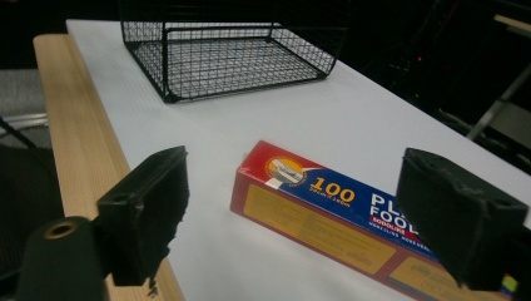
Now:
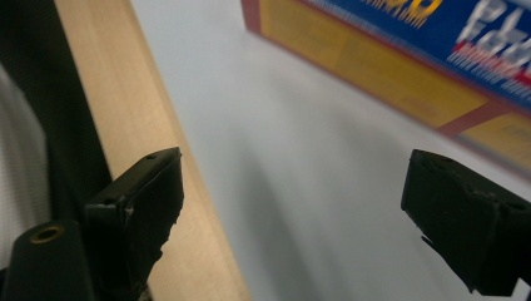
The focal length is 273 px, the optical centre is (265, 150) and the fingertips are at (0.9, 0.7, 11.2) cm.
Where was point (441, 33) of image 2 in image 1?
[360, 210]
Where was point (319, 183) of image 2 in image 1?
out of view
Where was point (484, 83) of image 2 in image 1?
[392, 236]
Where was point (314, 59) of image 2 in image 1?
[283, 230]
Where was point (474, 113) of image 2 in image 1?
[392, 259]
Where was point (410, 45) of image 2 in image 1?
[347, 217]
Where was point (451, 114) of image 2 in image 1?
[380, 262]
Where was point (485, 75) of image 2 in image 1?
[391, 232]
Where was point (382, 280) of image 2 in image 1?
out of view
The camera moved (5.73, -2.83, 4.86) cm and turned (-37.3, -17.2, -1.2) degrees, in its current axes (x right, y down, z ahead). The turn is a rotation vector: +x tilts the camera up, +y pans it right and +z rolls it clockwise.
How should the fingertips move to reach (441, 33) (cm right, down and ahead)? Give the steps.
In image 1: (360, 210)
Lens distortion: small
Corrected for the turn = (360, 210) rotated by (37.3, 17.2, 1.2) degrees = (482, 19)
Shift in x = 482 − 441 = 41 px
Pixels from centre = 482 − 265 = 217 px
Depth = (focal length × move right − pixels from centre × move ahead) / shift = (273 × 5.73 − 217 × 4.86) / 41 = (1564.29 − 1054.62) / 41 = 509.67 / 41 = 12.4 cm
Right of the camera = (x − centre x) × depth / focal length = (441 − 265) × 12.4 / 273 = 8.0 cm
Down from the camera = (y − centre y) × depth / focal length = (33 − 150) × 12.4 / 273 = -5.3 cm
From the fingertips = (right, down, depth) − fingertips = (8.0, -5.3, 12.4) − (0.9, 0.7, 11.2) = (7.1, -6.0, 1.2) cm
Would the fingertips close on that exact spot? no
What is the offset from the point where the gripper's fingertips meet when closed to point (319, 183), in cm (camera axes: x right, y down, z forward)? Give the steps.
In image 1: out of view, so can't triangulate
Depth by eye ≈ 16.2 cm
Right of the camera = (x − centre x) × depth / focal length = (319 − 265) × 16.2 / 273 = 3.2 cm
Down from the camera = (y − centre y) × depth / focal length = (183 − 150) × 16.2 / 273 = 2.0 cm
From the fingertips = (right, down, depth) − fingertips = (3.2, 2.0, 16.2) − (0.9, 0.7, 11.2) = (2.3, 1.3, 5.0) cm
Would the fingertips close on that exact spot? no
